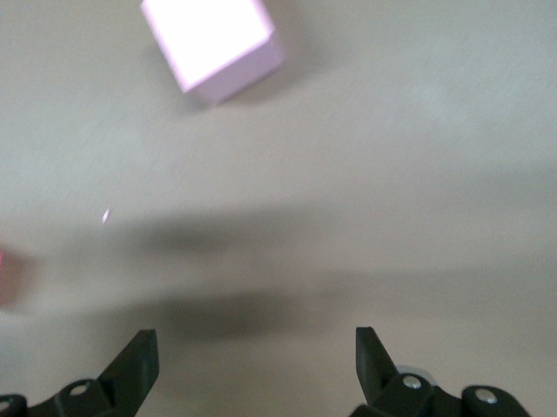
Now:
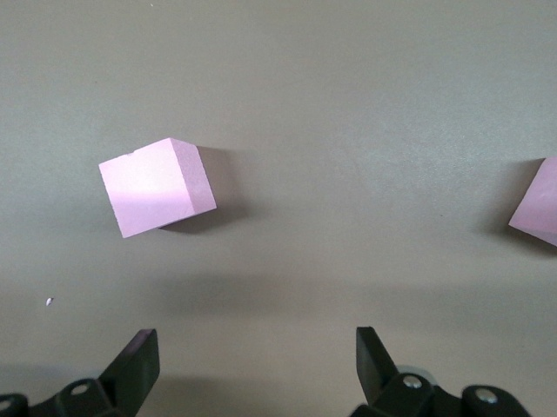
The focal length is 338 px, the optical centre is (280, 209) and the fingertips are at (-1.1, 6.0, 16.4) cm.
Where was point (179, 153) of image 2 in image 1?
out of view
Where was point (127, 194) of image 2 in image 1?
[181, 29]
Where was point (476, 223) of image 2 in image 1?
out of view
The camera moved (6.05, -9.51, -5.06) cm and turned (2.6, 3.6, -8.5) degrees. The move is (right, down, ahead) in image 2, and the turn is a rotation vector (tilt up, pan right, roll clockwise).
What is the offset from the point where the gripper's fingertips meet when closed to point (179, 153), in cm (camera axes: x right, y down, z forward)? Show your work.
In image 1: out of view, so can't triangulate
Estimated depth ≈ 25.4 cm
Right of the camera = (x - centre x) × depth / focal length = (179 - 280) × 25.4 / 338 = -7.6 cm
Down from the camera = (y - centre y) × depth / focal length = (153 - 209) × 25.4 / 338 = -4.2 cm
Offset = (right, down, depth) - fingertips = (-7.6, -4.2, 25.4) - (-1.1, 6.0, 16.4) = (-6.5, -10.2, 9.0) cm
Would closing now pinch that exact spot? no
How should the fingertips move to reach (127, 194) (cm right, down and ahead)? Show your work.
In image 1: (181, 29)
Lens distortion: small
Without the rotation = (181, 29) rotated by (-2.6, -3.6, 8.5) degrees = (187, 31)
Parallax in y = 31 - 194 = -163 px
Pixels from centre = 31 - 209 = -178 px
Depth = (focal length × move down - pixels from centre × move ahead) / parallax = (338 × (-9.51) - (-178) × (-5.06)) / (-163) = (-3214.38 - 900.68) / (-163) = -4115.06 / (-163) = 25.2 cm
Right of the camera = (x - centre x) × depth / focal length = (127 - 280) × 25.2 / 338 = -11.4 cm
Down from the camera = (y - centre y) × depth / focal length = (194 - 209) × 25.2 / 338 = -1.1 cm
Offset = (right, down, depth) - fingertips = (-11.4, -1.1, 25.2) - (-1.1, 6.0, 16.4) = (-10.3, -7.1, 8.8) cm
Would closing now pinch that exact spot? no
